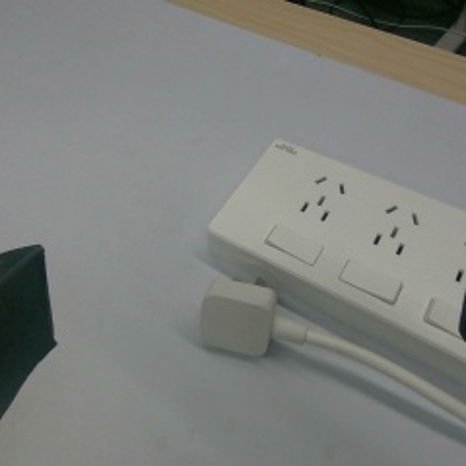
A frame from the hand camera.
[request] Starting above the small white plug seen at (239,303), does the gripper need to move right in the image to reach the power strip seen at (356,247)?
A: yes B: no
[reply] A
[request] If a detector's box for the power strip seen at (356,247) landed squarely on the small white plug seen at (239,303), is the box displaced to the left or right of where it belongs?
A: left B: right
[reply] A
